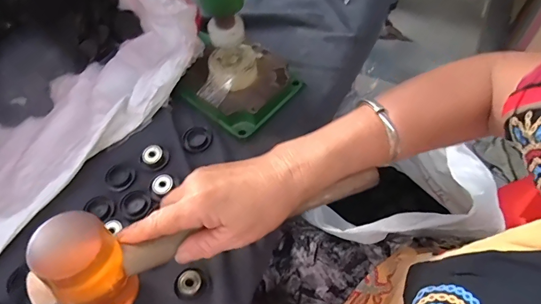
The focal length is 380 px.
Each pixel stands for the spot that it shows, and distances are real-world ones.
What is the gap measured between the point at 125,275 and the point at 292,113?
0.27 meters

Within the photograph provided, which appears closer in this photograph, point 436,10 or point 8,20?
point 8,20

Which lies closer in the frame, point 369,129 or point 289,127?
point 369,129

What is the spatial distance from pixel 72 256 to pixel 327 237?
0.948 feet

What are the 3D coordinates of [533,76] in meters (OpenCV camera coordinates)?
(0.192, -0.055, 0.279)

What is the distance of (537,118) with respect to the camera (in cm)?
26.4

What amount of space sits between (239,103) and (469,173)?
0.30 metres

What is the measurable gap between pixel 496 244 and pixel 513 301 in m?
0.04

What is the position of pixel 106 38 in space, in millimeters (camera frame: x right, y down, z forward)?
(-226, -157, 529)

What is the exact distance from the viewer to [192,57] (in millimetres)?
440

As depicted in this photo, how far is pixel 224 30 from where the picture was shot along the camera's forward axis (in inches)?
16.22

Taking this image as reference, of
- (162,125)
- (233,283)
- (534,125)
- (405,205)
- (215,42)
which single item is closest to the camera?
(534,125)

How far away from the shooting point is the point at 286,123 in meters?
0.47

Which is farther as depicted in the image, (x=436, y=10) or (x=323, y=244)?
(x=436, y=10)

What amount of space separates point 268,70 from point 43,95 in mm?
295

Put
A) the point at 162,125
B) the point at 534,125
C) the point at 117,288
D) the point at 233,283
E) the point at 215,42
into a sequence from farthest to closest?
the point at 162,125 → the point at 215,42 → the point at 233,283 → the point at 117,288 → the point at 534,125

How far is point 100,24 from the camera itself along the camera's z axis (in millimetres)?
528

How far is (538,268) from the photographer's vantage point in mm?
221

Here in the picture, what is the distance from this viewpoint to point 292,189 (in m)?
0.30

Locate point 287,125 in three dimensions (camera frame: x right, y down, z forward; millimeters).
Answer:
(21, -33, 473)

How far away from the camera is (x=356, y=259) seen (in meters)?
0.46

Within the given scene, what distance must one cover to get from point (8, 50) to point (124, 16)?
0.15 meters

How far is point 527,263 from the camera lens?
0.747ft
